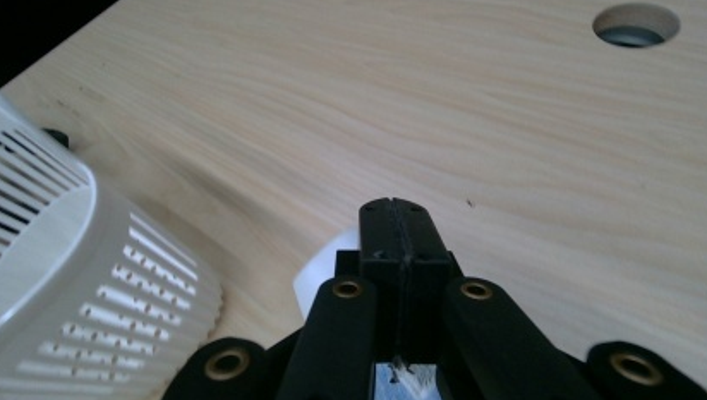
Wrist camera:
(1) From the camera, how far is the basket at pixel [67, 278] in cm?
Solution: 12.1
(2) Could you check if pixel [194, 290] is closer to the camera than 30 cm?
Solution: Yes
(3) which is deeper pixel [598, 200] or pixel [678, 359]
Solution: pixel [598, 200]
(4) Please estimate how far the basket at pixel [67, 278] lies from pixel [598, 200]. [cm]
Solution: 23.4
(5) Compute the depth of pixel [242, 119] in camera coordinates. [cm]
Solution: 29.6
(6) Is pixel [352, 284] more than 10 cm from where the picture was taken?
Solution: No
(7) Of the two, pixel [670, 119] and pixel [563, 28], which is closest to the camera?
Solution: pixel [670, 119]
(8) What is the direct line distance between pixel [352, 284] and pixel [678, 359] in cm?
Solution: 16.1
